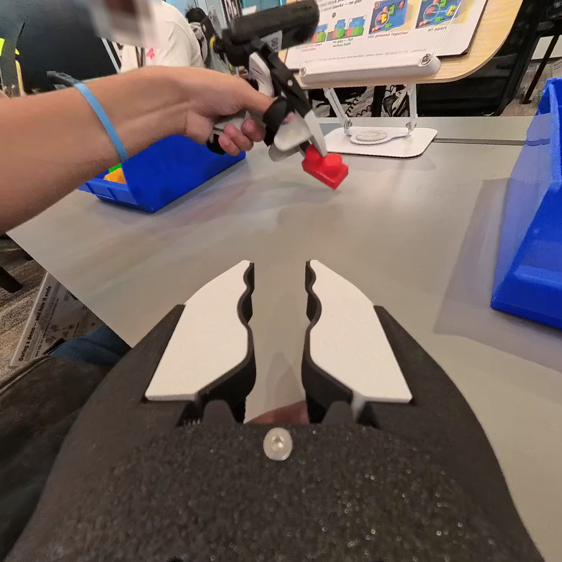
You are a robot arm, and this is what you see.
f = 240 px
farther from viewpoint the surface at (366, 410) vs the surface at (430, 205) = surface at (430, 205)
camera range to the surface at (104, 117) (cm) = 24
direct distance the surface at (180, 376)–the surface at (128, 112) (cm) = 31
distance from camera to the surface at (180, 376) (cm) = 7
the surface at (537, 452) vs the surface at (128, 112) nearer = surface at (537, 452)
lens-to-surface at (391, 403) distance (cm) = 6
